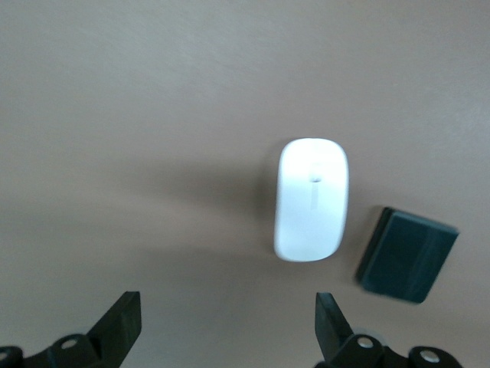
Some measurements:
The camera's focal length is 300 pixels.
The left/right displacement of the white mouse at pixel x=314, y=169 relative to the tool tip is 6 centimetres right.
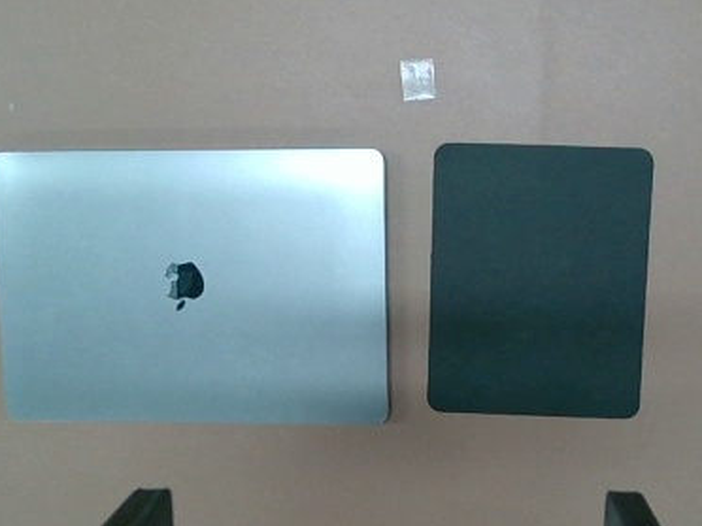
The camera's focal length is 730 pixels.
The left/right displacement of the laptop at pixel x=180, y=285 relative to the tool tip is 19 centimetres left.
